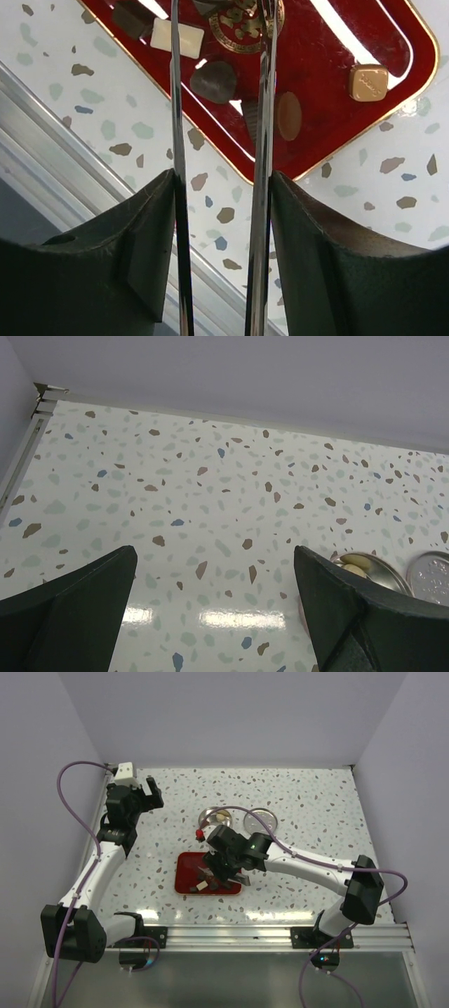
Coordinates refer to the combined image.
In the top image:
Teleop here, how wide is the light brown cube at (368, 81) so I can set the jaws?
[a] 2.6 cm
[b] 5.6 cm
a
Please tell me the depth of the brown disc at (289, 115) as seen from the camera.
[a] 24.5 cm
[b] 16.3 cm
a
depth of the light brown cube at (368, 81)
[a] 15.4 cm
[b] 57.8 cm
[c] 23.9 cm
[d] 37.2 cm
c
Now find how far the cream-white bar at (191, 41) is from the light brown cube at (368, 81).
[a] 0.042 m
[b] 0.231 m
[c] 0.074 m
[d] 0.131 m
d
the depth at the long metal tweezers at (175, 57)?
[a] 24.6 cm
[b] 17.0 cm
a
